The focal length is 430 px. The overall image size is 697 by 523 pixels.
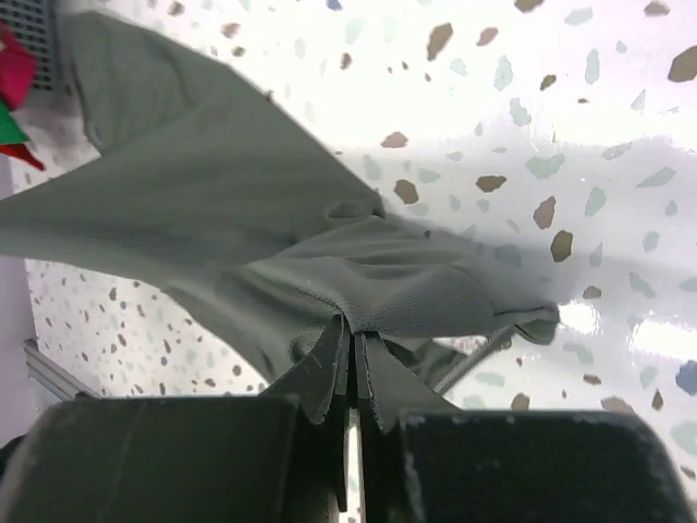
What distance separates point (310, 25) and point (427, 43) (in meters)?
0.101

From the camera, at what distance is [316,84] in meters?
0.338

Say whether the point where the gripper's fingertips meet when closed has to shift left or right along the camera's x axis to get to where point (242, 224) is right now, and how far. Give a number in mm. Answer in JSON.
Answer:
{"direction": "left", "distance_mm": 105}

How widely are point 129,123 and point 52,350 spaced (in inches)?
19.52

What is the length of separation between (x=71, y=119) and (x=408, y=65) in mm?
480

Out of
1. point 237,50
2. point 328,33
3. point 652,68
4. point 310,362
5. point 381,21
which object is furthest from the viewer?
point 237,50

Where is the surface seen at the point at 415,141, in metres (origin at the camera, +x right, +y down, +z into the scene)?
(0.041, -0.090, 0.305)

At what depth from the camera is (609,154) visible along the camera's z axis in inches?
9.59

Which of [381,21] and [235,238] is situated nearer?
[381,21]

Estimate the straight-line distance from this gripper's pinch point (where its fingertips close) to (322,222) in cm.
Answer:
22.1

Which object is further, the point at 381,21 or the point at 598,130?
the point at 381,21

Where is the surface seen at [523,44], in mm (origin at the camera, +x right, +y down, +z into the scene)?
(100, -134, 254)

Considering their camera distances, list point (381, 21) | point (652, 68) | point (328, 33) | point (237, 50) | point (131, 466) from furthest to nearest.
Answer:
1. point (237, 50)
2. point (328, 33)
3. point (381, 21)
4. point (652, 68)
5. point (131, 466)

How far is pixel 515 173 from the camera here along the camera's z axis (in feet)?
0.897

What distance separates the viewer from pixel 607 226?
0.827 ft

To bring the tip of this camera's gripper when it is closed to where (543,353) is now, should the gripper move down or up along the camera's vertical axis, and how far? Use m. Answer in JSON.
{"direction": "down", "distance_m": 0.040}

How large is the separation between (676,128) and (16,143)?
0.607 metres

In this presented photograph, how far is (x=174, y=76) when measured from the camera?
1.375 ft

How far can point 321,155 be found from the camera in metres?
0.350

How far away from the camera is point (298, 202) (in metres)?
0.374

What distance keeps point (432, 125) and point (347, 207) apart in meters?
0.092

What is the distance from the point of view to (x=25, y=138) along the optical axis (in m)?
0.475

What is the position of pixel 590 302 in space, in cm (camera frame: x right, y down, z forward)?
(14.6, 2.1, 26.6)

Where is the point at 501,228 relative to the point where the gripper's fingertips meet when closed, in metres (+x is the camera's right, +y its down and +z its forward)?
(0.098, -0.045, 0.137)

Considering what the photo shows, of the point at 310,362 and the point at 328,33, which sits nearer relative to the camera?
the point at 310,362

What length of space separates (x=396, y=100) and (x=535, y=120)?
0.097 m

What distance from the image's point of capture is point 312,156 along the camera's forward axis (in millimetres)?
356
